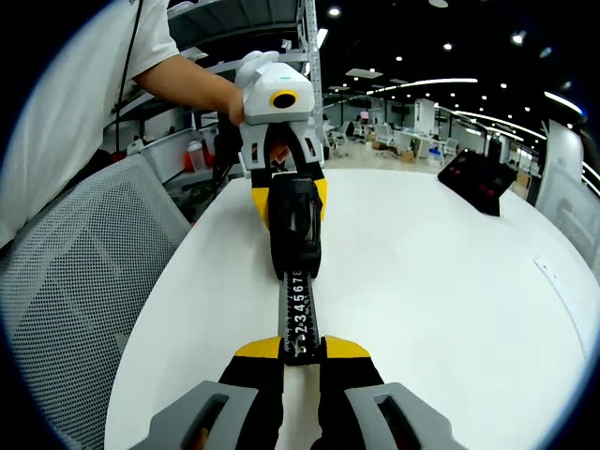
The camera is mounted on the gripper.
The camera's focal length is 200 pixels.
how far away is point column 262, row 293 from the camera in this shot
Roughly 17.8 cm.
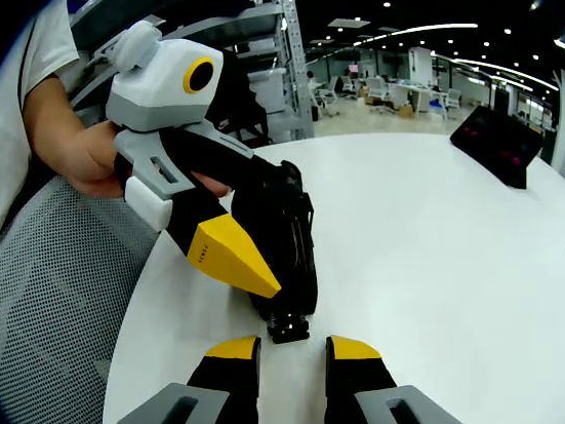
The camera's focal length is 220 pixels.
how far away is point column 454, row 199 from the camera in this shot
Roughly 21.9 cm.
